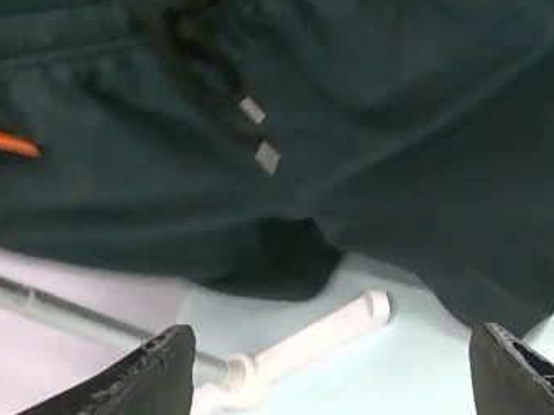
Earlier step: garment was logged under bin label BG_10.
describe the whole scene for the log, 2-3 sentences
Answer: A dark garment with a drawstring is spread across the upper part of the view, with a small orange mark at the left. Below it are a pale bar and a grey rod on a light surface. Dark gripper fingers show at the bottom left and bottom right.
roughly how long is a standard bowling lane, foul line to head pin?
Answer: About 18 m (60 ft)
Find the distance between pixel (229, 99) and the camera. Use mm.
Answer: 324 mm
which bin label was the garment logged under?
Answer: BG_10
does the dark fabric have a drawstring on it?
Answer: Yes, with light tips.
Is pixel (365, 277) out past 380 mm from the camera? Yes or no?
Answer: Yes
quick q: the shorts located at (303, 78) under 760 mm from the cam? Yes or no?
Answer: Yes
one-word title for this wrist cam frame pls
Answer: Shorts
